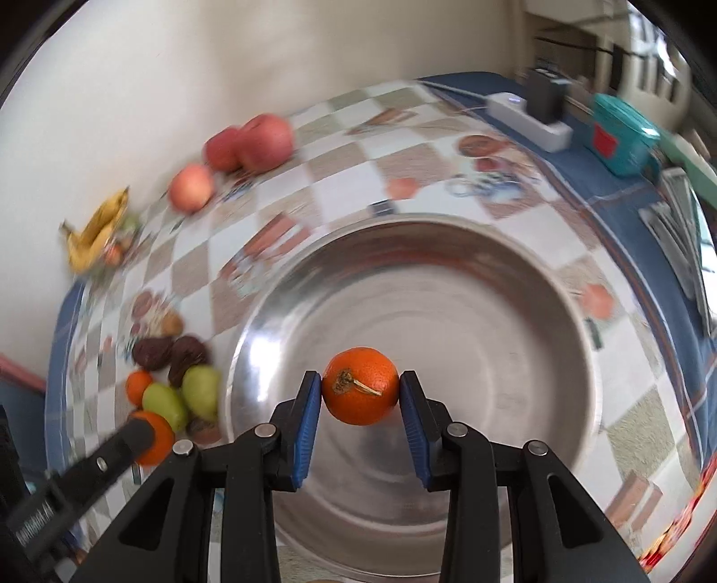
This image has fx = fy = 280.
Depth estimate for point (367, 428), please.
16.2 centimeters
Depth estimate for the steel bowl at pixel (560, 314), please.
13.4 centimeters
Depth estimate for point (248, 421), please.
16.3 centimeters
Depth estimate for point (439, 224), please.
17.8 centimeters
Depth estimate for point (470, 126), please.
24.9 centimeters
